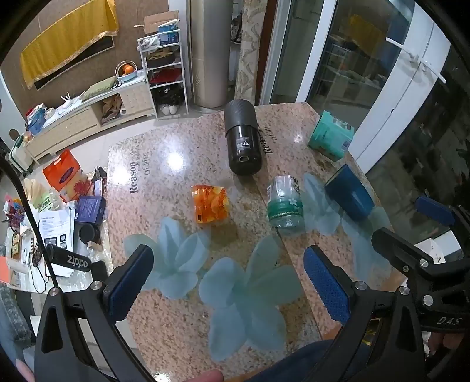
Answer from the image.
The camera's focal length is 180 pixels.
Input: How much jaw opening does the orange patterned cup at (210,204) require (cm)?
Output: I'd estimate 5.4cm.
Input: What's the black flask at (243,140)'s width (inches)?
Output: Close to 2.7in.
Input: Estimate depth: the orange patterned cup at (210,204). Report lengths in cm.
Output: Roughly 27.9cm from the viewpoint.
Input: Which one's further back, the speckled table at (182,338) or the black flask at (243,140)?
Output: Probably the black flask.
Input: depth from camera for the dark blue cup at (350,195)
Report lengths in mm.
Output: It's 318mm away.
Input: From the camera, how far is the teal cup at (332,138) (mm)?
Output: Close to 353mm.
